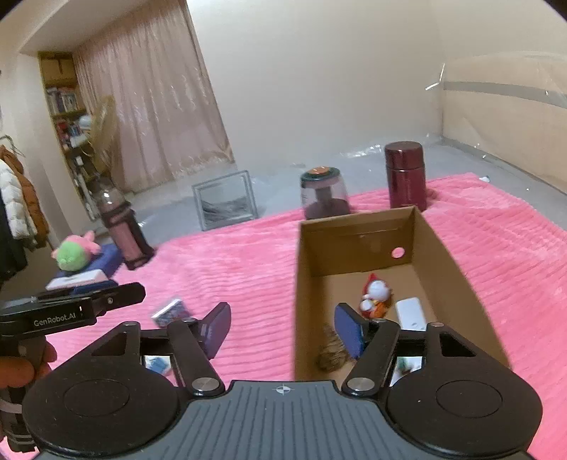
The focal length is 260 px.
In terms of distance to the camera, which is greater: the surface at (364, 180) or the pink blanket @ (230, 262)?
The surface at (364, 180).
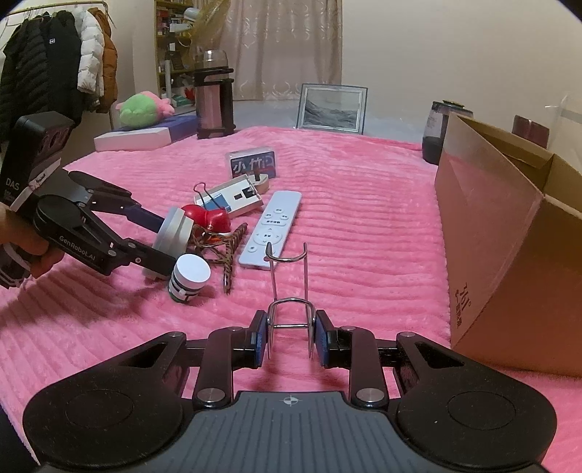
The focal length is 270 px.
In terms of distance to the camera, which is greater: the surface at (498, 114) or the cardboard box @ (509, 237)?
The surface at (498, 114).
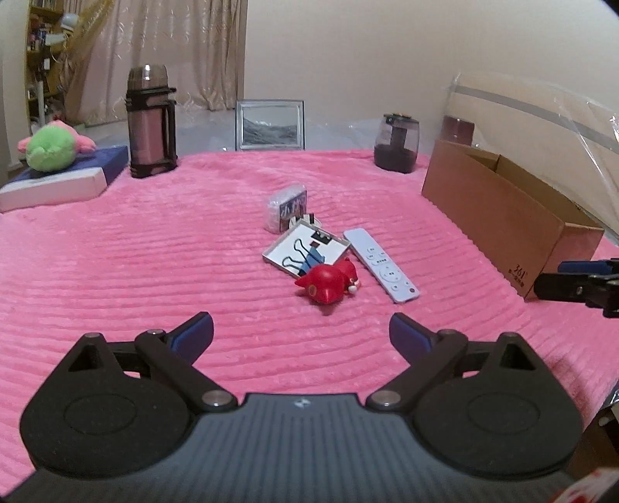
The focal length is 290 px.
In terms of distance to the camera, which is greater: the small wrapped box @ (286, 207) or the thermos @ (151, 122)?
The thermos.
